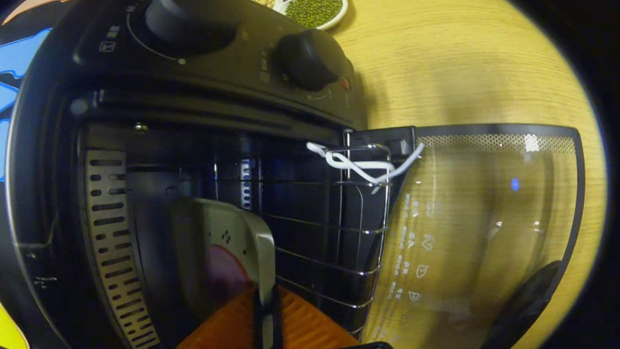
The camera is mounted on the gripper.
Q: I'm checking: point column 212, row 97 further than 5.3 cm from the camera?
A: yes
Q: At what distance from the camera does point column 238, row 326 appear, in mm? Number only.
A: 80
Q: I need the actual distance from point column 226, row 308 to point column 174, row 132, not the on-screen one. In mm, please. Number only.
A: 103
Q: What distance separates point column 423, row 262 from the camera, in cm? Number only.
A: 14.7
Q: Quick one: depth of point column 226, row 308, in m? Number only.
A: 0.097
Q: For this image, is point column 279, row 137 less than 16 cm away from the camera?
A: yes
